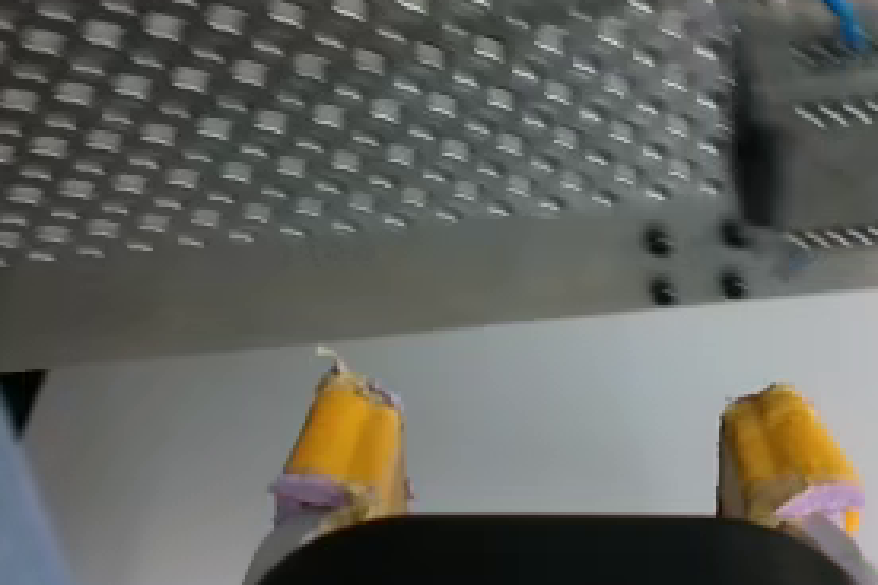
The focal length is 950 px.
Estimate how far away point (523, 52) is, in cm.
31.3
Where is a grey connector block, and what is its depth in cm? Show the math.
Pixel: (857, 122)
Opposite edges: (874, 11), (874, 243)
Size in the image = 243 - 11 = 232 px
True size ≈ 4.4 cm
Depth = focal length × true size / size in the image = 950 × 4.4 / 232 = 18.0 cm
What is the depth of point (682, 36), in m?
0.311
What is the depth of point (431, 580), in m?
0.081
